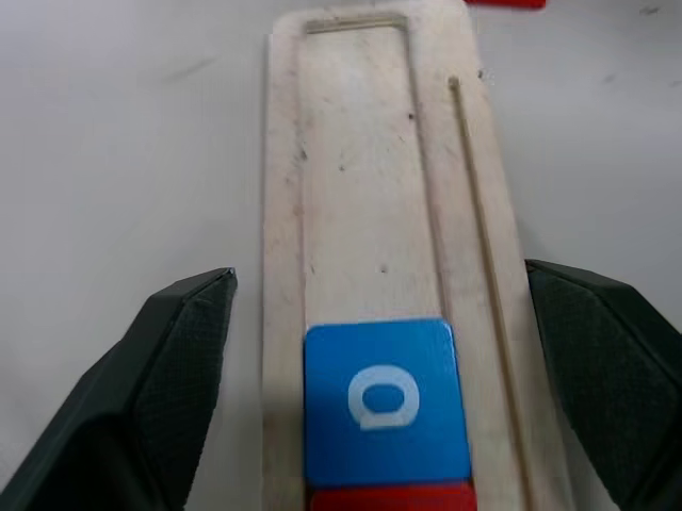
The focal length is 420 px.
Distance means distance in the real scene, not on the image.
straight-line distance the point at (x=243, y=76) to the point at (x=373, y=36): 1.7 inches
the point at (x=403, y=282) range from camera: 4.0 inches
lens-to-point at (x=243, y=76) distance: 5.2 inches
the point at (x=534, y=229) depth value: 4.3 inches
farther from lens, the point at (x=373, y=36) or the point at (x=264, y=287): The point at (x=373, y=36)
lens-to-point at (x=440, y=175) distance: 4.3 inches
sensor-to-point at (x=234, y=190) distance: 4.7 inches
